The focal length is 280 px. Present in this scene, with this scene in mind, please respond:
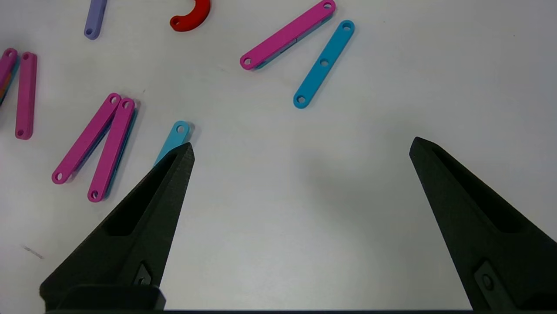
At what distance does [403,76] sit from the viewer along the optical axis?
0.307 metres

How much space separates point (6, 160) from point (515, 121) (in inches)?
23.54

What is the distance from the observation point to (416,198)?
0.277 m

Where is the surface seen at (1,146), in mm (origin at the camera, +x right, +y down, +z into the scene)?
(-371, -19, 373)

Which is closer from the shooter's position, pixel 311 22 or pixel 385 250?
pixel 385 250

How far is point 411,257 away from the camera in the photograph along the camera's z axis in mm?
266

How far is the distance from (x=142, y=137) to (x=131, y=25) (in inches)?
6.45

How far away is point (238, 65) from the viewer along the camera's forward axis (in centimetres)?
34.2

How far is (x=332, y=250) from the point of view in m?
0.279

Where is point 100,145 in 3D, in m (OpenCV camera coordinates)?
(-0.223, -0.018, 0.348)

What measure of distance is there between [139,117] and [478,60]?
393mm

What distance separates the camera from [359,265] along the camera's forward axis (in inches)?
10.71

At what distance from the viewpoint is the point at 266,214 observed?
297 millimetres

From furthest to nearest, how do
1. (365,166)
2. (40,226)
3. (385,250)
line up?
(40,226), (365,166), (385,250)

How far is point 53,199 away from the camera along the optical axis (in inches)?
13.54

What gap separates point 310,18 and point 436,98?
165mm

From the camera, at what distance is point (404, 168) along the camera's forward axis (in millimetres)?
285

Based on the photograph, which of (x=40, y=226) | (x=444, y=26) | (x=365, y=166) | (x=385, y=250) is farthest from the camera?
(x=40, y=226)

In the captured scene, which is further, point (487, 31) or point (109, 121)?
point (109, 121)

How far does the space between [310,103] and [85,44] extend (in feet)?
1.070

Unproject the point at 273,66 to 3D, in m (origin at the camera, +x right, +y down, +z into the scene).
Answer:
(-0.009, -0.111, 0.334)

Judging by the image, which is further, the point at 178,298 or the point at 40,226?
the point at 40,226

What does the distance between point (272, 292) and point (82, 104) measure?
33.4 cm
